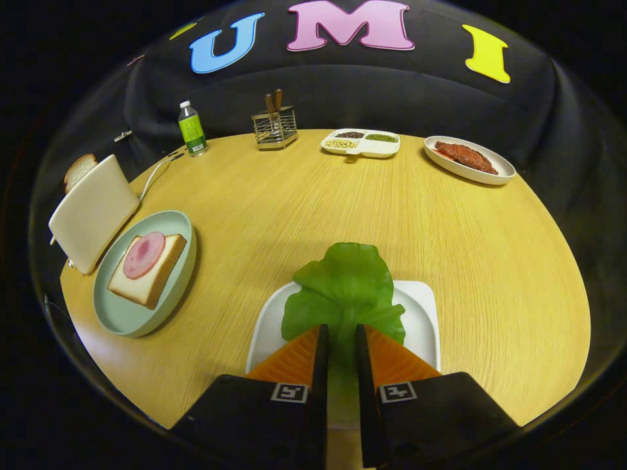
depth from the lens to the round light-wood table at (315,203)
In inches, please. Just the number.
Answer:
11.1
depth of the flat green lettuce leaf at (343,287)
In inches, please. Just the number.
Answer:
6.2
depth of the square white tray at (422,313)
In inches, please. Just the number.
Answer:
5.5
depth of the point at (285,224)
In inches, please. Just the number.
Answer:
10.3
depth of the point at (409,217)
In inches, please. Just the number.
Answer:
9.3
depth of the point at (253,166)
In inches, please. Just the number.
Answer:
16.3
